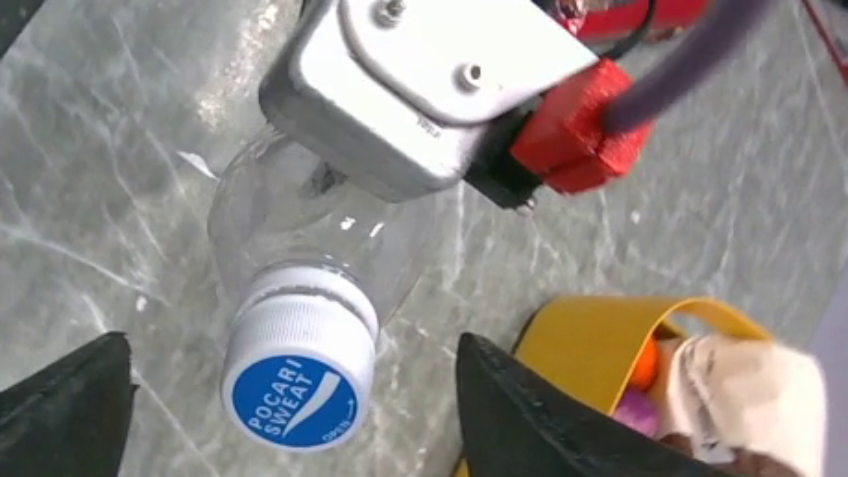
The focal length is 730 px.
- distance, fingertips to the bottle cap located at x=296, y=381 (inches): 0.5
